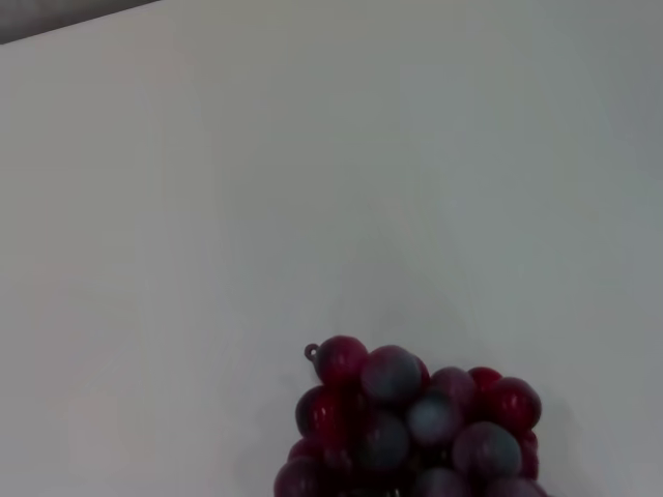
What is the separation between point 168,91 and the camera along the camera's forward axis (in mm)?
300

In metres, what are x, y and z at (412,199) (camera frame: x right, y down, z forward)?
(0.036, -0.021, 0.255)

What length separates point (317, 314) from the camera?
23.7cm

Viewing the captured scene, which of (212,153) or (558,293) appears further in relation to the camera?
(212,153)

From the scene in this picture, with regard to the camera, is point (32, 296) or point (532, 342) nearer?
point (532, 342)

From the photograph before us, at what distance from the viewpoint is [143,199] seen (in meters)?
0.272

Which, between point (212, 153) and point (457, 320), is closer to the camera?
point (457, 320)

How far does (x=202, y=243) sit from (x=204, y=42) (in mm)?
113

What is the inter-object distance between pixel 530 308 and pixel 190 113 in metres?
0.172

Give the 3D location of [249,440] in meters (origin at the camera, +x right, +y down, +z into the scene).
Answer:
(-0.026, 0.065, 0.218)

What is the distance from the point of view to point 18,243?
269 millimetres

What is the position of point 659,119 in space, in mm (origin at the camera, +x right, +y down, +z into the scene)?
(137, -54, 261)

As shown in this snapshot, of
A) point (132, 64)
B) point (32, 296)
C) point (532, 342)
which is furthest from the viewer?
point (132, 64)

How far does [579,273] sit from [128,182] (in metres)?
0.188

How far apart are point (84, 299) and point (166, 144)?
3.09 inches

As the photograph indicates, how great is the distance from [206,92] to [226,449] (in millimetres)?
164

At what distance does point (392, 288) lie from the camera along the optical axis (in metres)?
0.238

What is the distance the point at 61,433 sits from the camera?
0.748 ft

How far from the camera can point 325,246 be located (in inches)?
9.84

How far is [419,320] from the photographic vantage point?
231 mm

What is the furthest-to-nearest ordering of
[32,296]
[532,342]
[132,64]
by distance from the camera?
[132,64], [32,296], [532,342]

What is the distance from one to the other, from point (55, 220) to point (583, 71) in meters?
0.237

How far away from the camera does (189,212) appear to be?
0.873 feet
